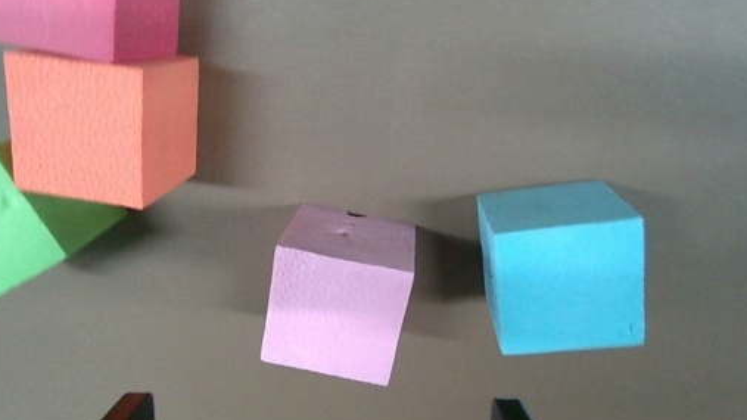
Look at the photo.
**In terms of width, is the orange block at pixel <102, 128> smaller than 33 millimetres?
[A] Yes
[B] No**
[B] No

**right or left: where does the orange block at pixel <102, 128> have to go to get to the pink block at pixel <338, 294>?
[A] right
[B] left**
[A] right

**relative to the light blue block at pixel <563, 266>, is the orange block at pixel <102, 128> down or up in the photo
[A] down
[B] up**
[B] up

